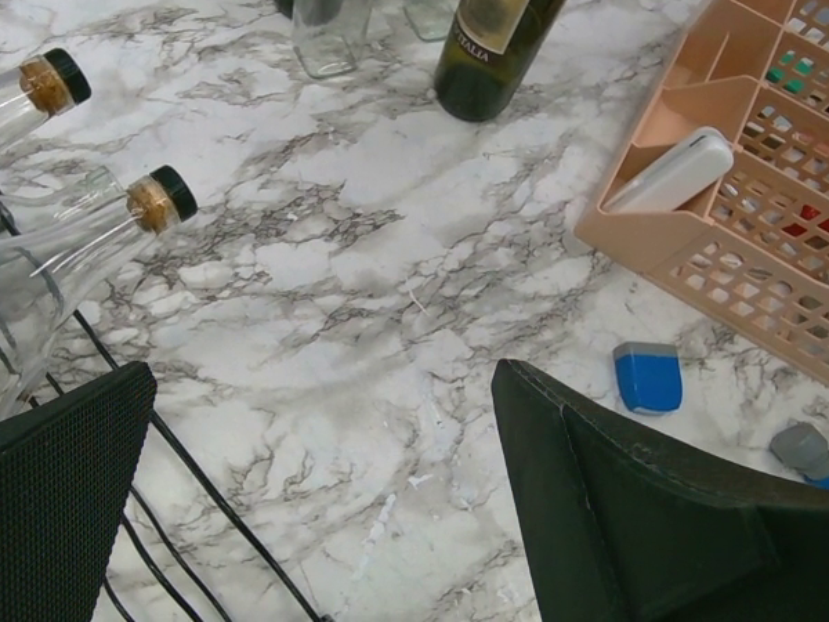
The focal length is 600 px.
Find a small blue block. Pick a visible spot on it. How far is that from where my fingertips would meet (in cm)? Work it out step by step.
Where the fingertips would meet: pixel (321, 373), depth ≈ 14.9 cm
Small blue block: pixel (644, 362), depth ≈ 45.3 cm
Forward = object depth − fingertip depth = 45.3 − 14.9 = 30.4 cm
Right of the fingertips ≈ 23.1 cm
Down from the fingertips ≈ 3.1 cm
Total distance = √(forward² + right² + down²) = √(30.4² + 23.1² + 3.1²) = 38.3 cm
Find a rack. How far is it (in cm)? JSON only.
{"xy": [815, 249], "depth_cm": 50.1}
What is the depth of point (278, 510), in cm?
39.7
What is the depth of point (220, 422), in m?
0.41
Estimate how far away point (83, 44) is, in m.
0.52
